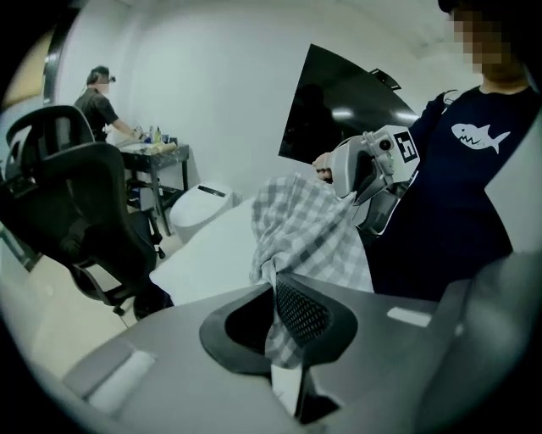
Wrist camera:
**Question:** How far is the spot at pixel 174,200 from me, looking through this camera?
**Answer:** It's roughly 1.131 meters from the lens.

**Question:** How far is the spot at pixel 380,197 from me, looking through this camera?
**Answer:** It's roughly 1.138 meters from the lens.

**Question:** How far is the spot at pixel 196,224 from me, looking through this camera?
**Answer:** It's roughly 0.835 meters from the lens.

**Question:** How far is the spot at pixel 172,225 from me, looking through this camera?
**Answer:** It's roughly 0.803 meters from the lens.

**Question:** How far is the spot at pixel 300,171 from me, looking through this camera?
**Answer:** It's roughly 1.230 meters from the lens.

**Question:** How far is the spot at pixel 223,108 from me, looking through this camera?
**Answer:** It's roughly 0.911 meters from the lens.

